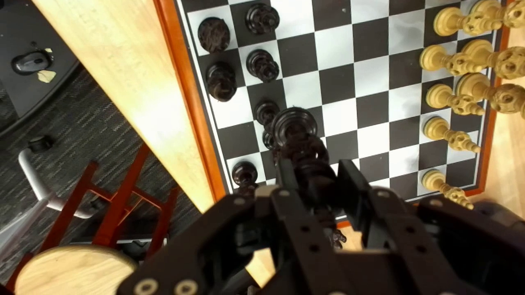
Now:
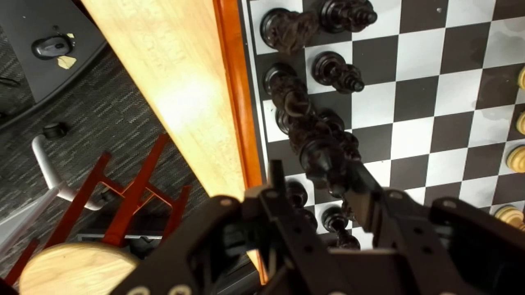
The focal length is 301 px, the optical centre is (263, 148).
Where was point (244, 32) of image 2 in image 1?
[186, 39]
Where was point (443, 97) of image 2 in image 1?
[360, 81]
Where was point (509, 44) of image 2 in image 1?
[407, 34]
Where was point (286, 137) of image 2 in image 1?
[234, 124]
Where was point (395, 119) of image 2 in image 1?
[323, 102]
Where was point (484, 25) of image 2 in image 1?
[383, 19]
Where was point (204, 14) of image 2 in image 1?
[152, 25]
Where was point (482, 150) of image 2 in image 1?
[402, 124]
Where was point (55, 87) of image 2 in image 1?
[37, 101]
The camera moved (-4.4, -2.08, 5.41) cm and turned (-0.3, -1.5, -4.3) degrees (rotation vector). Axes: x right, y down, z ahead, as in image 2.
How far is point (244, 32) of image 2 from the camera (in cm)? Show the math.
Same point in image 1: (186, 39)
Lens distortion: small
With the camera's turn undone = (186, 39) rotated by (0.3, 1.5, 4.3) degrees = (203, 33)
Disparity in x = 203 - 244 = -41 px
Pixels from centre = 203 - 263 = -60 px
Depth = (focal length * move right - pixels from centre * move ahead) / disparity = (301 * (-4.4) - (-60) * 5.41) / (-41) = (-1324.4 - (-324.6)) / (-41) = -999.8 / (-41) = 24.4 cm
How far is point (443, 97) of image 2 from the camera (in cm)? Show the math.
Same point in image 1: (360, 81)
Lens distortion: small
With the camera's turn undone = (360, 81) rotated by (0.3, 1.5, 4.3) degrees = (374, 87)
Disparity in x = 374 - 443 = -69 px
Pixels from centre = 374 - 263 = 111 px
Depth = (focal length * move right - pixels from centre * move ahead) / disparity = (301 * (-4.4) - 111 * 5.41) / (-69) = (-1324.4 - 600.51) / (-69) = -1924.91 / (-69) = 27.9 cm
